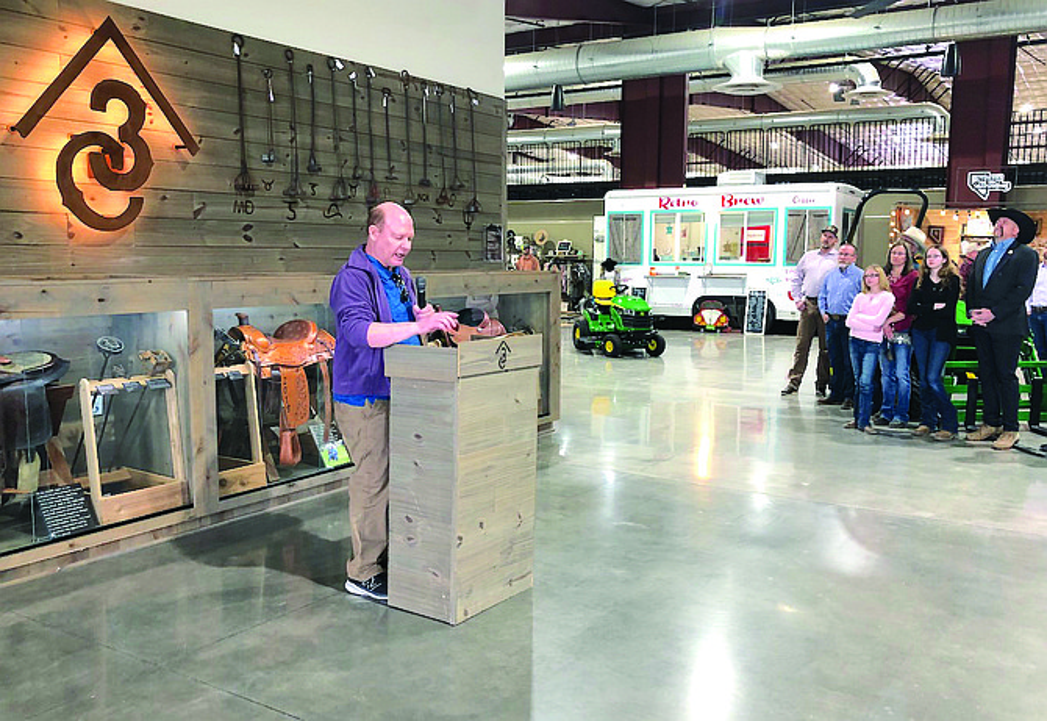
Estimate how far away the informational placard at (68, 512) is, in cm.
407.8
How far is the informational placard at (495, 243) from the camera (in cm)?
728.1
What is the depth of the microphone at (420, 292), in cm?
376.0
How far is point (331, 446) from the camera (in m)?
5.44
